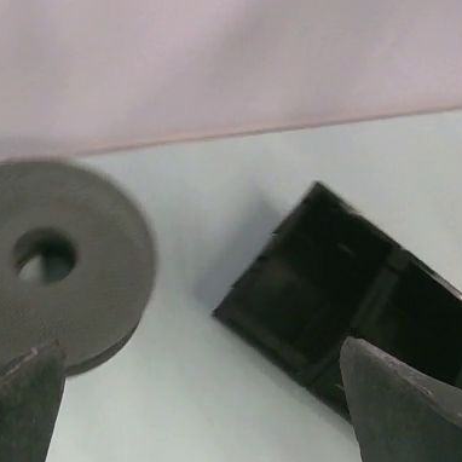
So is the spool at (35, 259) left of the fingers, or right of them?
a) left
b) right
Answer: a)
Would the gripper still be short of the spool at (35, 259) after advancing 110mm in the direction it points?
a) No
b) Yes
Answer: b)
